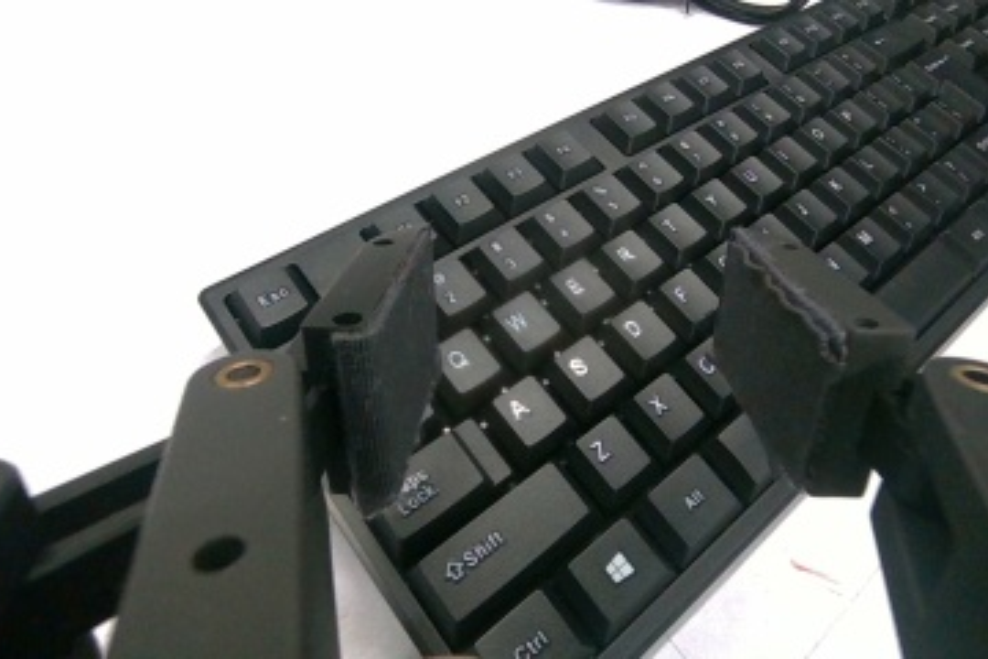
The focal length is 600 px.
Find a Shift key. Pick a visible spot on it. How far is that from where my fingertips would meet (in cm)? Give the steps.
Where the fingertips would meet: at (564, 303), depth ≈ 10.8 cm
Shift key: at (470, 580), depth ≈ 11.9 cm
Forward = object depth − fingertip depth = 11.9 − 10.8 = 1.1 cm
Right of the fingertips ≈ -1.8 cm
Down from the fingertips ≈ 5.5 cm
Distance = √(forward² + right² + down²) = √(1.1² + (-1.8)² + 5.5²) = 5.9 cm
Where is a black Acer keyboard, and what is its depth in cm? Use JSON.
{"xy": [890, 133], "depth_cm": 21.0}
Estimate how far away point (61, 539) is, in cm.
6.6
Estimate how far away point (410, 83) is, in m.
0.220
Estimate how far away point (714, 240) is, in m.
0.179
